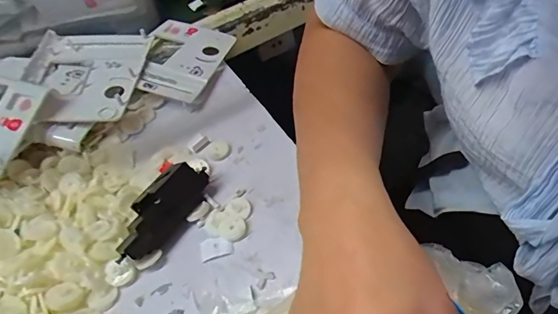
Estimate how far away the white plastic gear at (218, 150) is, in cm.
41.5
